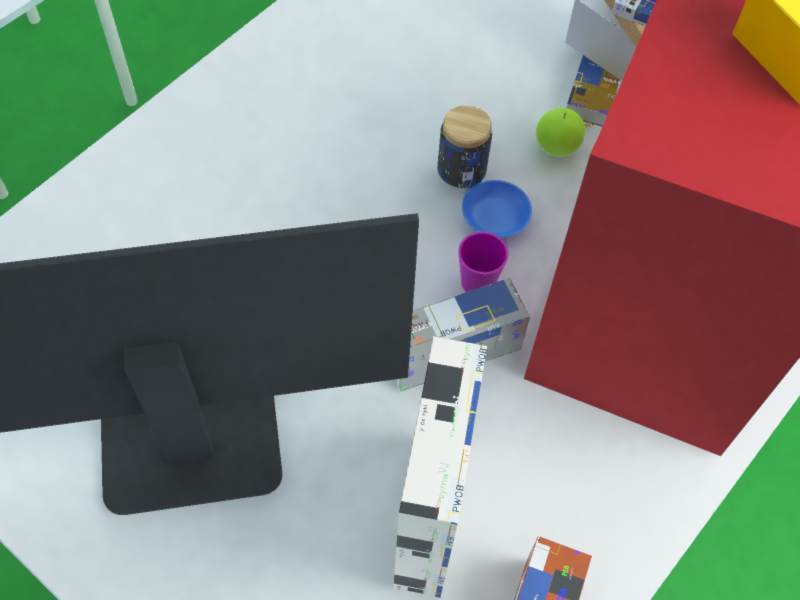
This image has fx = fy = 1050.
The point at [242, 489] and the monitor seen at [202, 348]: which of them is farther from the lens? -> The point at [242, 489]
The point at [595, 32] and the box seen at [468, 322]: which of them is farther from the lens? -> The point at [595, 32]
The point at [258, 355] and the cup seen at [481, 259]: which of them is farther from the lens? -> The cup seen at [481, 259]
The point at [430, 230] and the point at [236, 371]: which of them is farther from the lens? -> The point at [430, 230]
